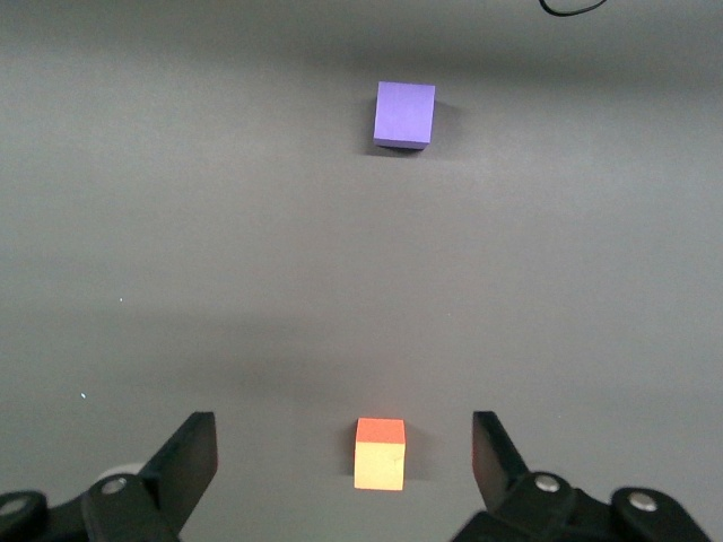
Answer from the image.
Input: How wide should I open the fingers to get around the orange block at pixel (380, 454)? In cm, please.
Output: 6.2 centimetres
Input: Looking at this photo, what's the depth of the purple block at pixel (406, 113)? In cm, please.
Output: 46.8 centimetres
